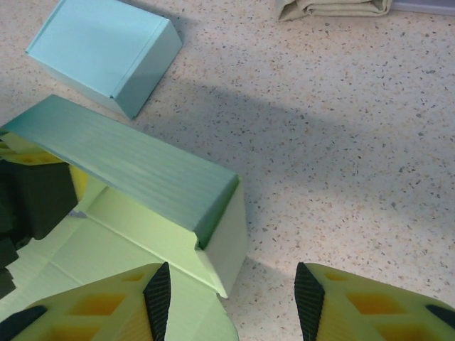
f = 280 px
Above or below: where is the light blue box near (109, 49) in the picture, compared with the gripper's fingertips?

In the picture, the light blue box near (109, 49) is above the gripper's fingertips.

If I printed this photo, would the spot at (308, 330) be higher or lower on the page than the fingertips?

The spot at (308, 330) is lower in the photo.

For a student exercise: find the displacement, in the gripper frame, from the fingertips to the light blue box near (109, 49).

It needs 128 mm left, 61 mm up and 251 mm forward.

